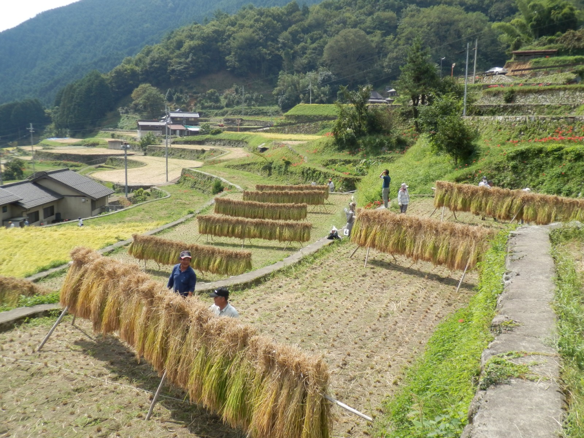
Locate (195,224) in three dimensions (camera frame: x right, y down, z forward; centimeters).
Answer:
(-482, 26, 2272)

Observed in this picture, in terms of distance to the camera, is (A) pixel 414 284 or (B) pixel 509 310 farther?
(A) pixel 414 284

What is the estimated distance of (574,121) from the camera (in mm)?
21672

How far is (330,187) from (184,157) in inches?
1386

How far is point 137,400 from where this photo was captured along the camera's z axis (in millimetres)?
6199

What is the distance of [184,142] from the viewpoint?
222ft

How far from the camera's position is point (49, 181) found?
34.2 metres

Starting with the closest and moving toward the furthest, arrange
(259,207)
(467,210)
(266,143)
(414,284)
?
(414,284)
(467,210)
(259,207)
(266,143)

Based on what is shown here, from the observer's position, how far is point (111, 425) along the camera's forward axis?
5676 mm

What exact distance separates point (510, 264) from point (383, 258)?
16.6 feet

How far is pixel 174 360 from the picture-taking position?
5730 millimetres

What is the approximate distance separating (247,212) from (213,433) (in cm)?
1625

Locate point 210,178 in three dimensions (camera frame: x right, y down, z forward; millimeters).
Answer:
(-6655, -3318, 36969)

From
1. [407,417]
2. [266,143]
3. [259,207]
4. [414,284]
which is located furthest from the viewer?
[266,143]

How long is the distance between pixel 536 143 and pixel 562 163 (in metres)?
2.25

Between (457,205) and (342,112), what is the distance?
24.0 metres

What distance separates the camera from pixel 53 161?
67.4 meters

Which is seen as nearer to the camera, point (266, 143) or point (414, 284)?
point (414, 284)

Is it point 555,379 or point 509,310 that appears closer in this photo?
point 555,379

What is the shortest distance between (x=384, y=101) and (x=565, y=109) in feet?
106

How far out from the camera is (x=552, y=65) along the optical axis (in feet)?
130

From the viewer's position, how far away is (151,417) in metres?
5.82

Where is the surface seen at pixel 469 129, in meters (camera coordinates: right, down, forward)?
(9.05, -4.57, 23.17)
